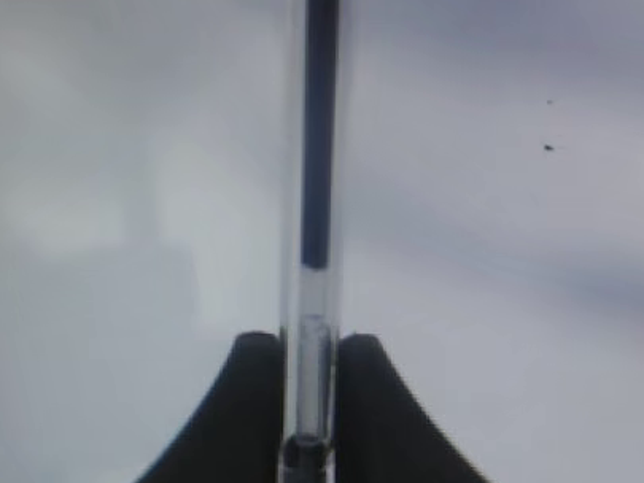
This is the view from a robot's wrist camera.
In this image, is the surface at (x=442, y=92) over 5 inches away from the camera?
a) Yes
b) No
a
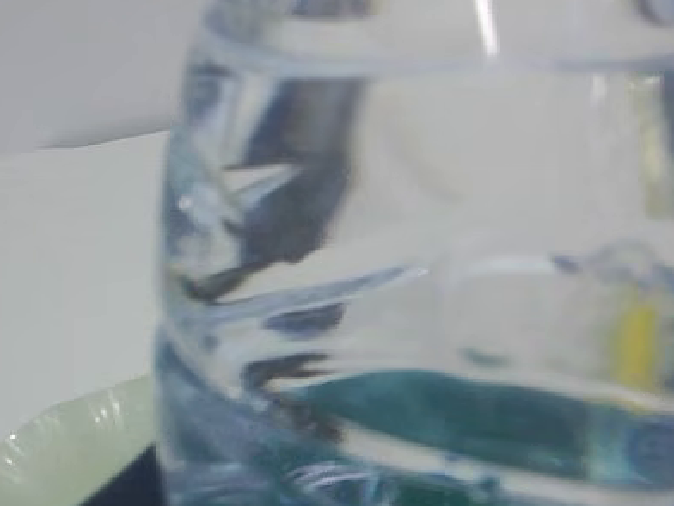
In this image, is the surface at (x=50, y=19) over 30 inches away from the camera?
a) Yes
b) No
a
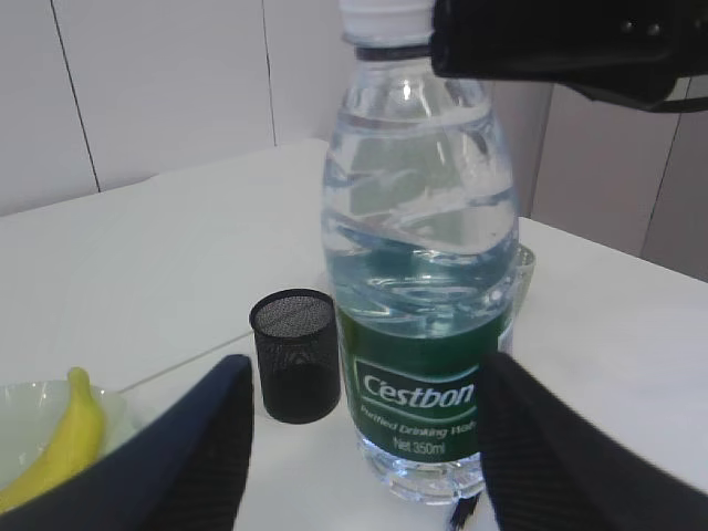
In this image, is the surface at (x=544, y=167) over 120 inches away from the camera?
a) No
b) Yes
a
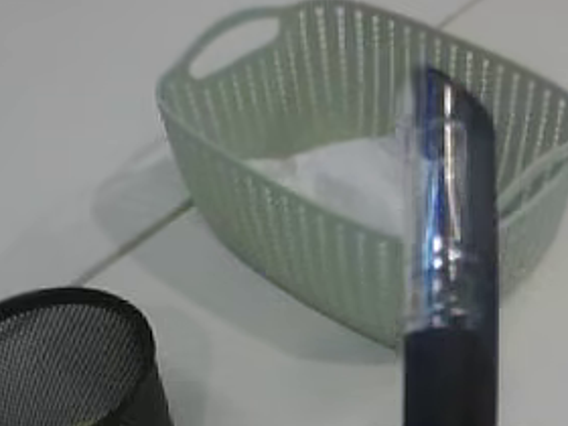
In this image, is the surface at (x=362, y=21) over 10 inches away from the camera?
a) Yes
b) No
a
